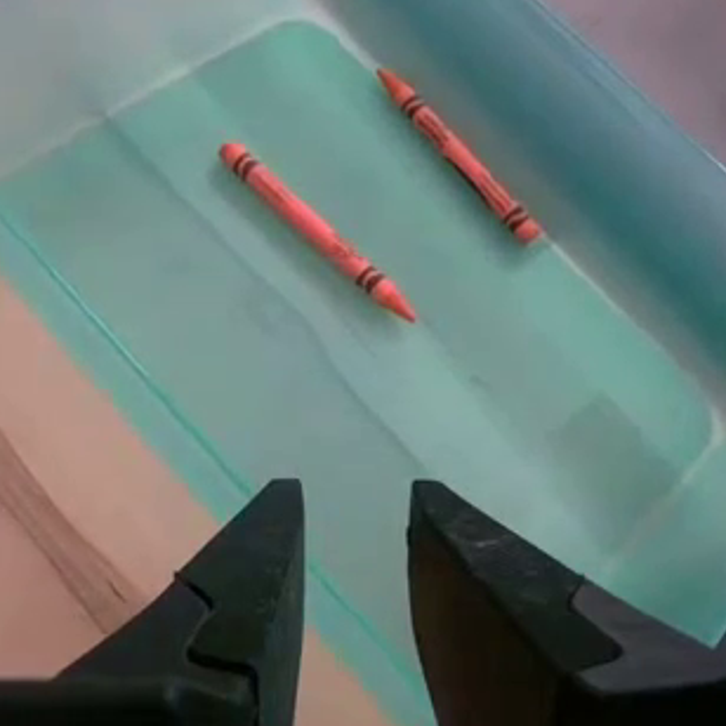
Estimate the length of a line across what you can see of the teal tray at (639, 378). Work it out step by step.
Real size ≈ 19.2 cm
Opposite edges: (165, 458), (604, 65)
Size in pixels = √((604 − 165)² + (458 − 65)²) = 589 px
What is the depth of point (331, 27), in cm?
31.4
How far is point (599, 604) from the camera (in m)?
0.070
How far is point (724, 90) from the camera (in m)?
1.629
